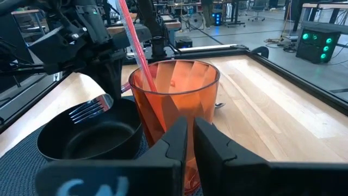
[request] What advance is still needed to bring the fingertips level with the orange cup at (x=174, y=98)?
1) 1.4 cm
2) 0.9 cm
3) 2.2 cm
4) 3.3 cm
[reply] 4
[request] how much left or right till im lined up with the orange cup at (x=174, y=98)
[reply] left 1.0 cm
